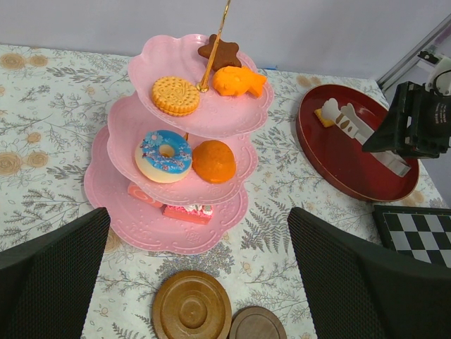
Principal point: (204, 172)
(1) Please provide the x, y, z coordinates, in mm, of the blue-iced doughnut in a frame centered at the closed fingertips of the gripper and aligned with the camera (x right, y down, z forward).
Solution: (-45, -43, 213)
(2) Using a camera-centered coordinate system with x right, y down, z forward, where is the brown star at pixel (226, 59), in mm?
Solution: (25, -127, 340)
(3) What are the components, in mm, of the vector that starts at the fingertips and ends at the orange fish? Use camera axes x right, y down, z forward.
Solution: (37, -117, 175)
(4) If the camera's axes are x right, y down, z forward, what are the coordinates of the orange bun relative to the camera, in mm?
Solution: (13, -13, 383)
